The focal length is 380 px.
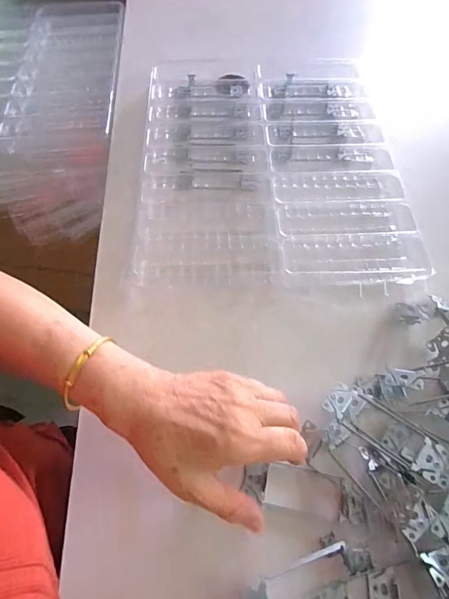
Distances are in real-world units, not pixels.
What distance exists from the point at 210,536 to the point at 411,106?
3.560 feet

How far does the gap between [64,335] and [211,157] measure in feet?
1.126

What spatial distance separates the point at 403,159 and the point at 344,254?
2.530 feet

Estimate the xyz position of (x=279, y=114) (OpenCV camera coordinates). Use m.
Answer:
(0.085, -0.287, 0.588)

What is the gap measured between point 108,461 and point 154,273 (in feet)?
0.679

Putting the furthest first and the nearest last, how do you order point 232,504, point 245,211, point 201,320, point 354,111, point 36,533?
point 354,111 > point 245,211 > point 201,320 > point 232,504 > point 36,533

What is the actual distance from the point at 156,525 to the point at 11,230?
0.650 m

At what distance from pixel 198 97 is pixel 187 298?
36.9 cm

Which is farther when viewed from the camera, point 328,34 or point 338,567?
point 328,34

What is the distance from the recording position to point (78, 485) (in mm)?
334

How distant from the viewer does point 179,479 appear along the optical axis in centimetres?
27.5

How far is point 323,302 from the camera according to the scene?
42.4cm

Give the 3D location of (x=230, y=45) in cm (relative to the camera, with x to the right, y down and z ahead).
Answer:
(1.3, -51.9, 77.4)

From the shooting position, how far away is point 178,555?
0.315 m

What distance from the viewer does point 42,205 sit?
2.371 ft

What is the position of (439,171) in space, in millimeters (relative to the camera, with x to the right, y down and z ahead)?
(591, -352, 1040)

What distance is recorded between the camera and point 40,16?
751 millimetres

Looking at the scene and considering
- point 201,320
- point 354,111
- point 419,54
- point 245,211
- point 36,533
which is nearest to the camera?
point 36,533

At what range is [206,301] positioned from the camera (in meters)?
0.431

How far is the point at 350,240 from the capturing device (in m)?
0.467

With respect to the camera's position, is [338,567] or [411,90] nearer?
[338,567]

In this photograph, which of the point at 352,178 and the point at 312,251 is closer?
the point at 312,251

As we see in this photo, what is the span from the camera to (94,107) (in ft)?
2.025
